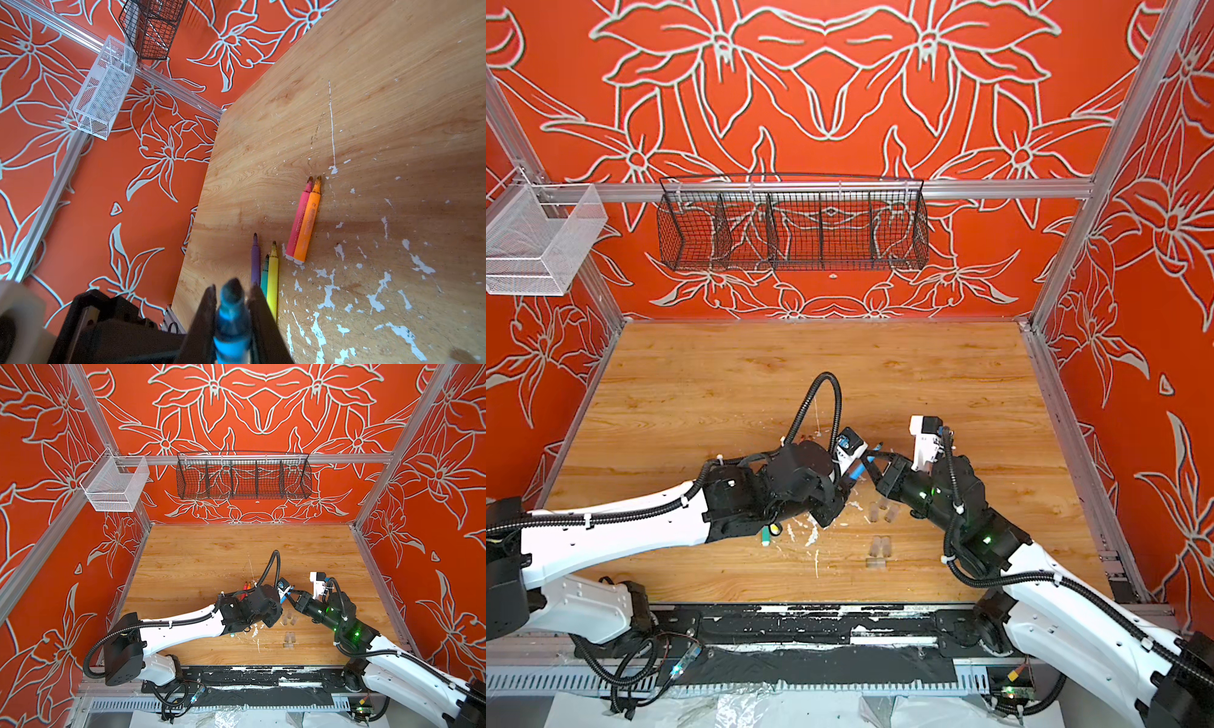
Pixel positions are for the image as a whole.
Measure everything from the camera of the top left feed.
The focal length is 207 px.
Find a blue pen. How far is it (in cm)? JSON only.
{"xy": [232, 335], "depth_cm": 6.5}
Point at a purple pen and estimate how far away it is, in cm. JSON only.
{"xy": [255, 258], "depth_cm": 37.4}
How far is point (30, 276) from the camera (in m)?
0.559
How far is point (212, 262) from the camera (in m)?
0.530
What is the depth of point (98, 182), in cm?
67.3
